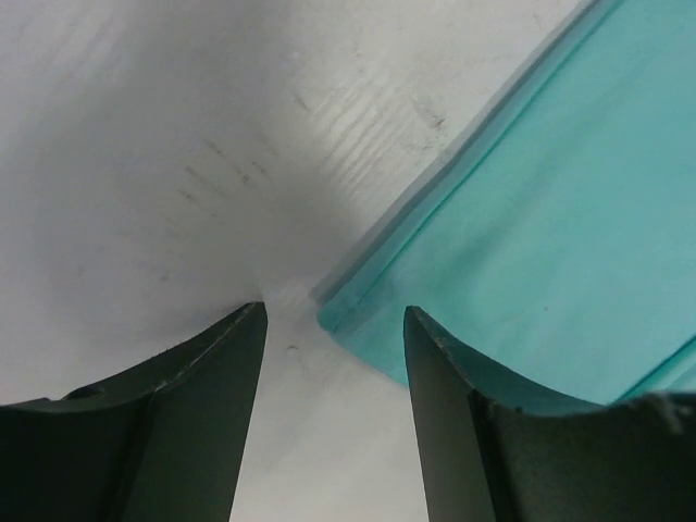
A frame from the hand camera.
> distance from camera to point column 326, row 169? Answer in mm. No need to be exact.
I'd say 135 millimetres.
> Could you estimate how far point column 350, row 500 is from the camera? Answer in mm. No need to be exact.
It's about 232 millimetres away.
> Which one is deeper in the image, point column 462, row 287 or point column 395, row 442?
Probably point column 395, row 442.
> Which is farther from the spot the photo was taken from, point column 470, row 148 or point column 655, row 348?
I'd go with point column 655, row 348.
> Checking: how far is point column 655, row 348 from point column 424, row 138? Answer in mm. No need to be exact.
I get 203 millimetres.
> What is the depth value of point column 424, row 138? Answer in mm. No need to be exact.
It's roughly 139 millimetres from the lens.
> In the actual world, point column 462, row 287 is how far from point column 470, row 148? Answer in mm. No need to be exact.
I'd say 58 millimetres.
